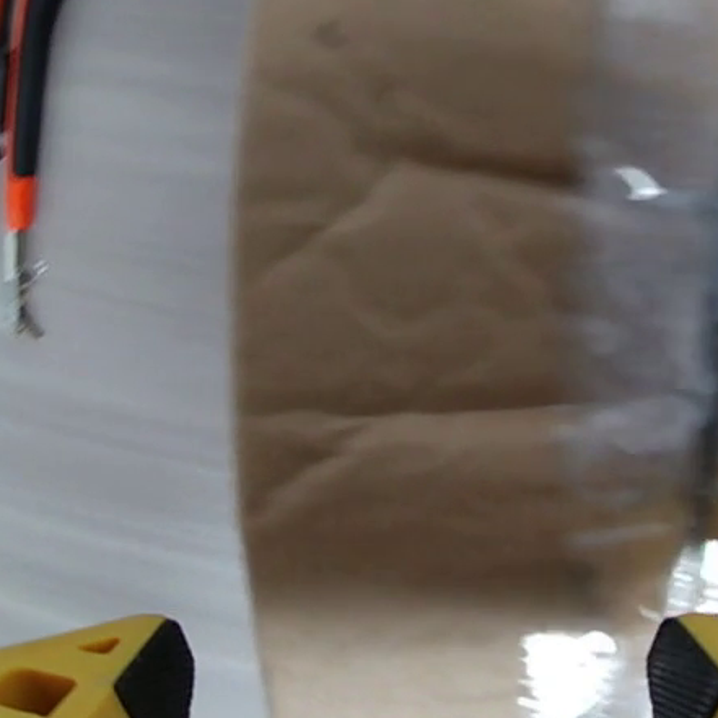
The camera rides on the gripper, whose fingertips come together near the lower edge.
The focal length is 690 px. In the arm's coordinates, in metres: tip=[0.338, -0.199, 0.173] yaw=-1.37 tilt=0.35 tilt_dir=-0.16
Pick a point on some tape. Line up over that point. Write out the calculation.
Tape: at (717, 262)
Spot straight below the gripper: (416, 637)
Error right in the image ≈ 0.042 m
Error up in the image ≈ 0.058 m
Image right, in the arm's axes = (cos(yaw), sin(yaw)) = (cos(-1.37), sin(-1.37)) = (0.199, -0.980)
Image up, in the arm's axes = (-sin(yaw), cos(yaw)) = (0.980, 0.199)
Move = error right × image right + error up × image up = 0.042 × (0.199, -0.980) + 0.058 × (0.980, 0.199) = (0.065, -0.030) m
Target = tip + move = (0.338, -0.199) + (0.065, -0.030) = (0.403, -0.229) m
Length of the move = √(0.065² + (-0.030)²) = 0.072 m
Lined up already (within 0.02 m)? 0.072 ≥ 0.02, so no
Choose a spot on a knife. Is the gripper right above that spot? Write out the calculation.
Knife: at (17, 67)
Spot straight below the gripper: (416, 637)
Error right in the image ≈ -0.127 m
Error up in the image ≈ 0.125 m
Image right, in the arm's axes = (cos(yaw), sin(yaw)) = (cos(-1.37), sin(-1.37)) = (0.199, -0.980)
Image up, in the arm's axes = (-sin(yaw), cos(yaw)) = (0.980, 0.199)
Move = error right × image right + error up × image up = -0.127 × (0.199, -0.980) + 0.125 × (0.980, 0.199) = (0.097, 0.149) m
Target = tip + move = (0.338, -0.199) + (0.097, 0.149) = (0.435, -0.050) m
Length of the move = √(0.097² + 0.149²) = 0.178 m
Lined up (within 0.02 m)? 0.178 ≥ 0.02, so no
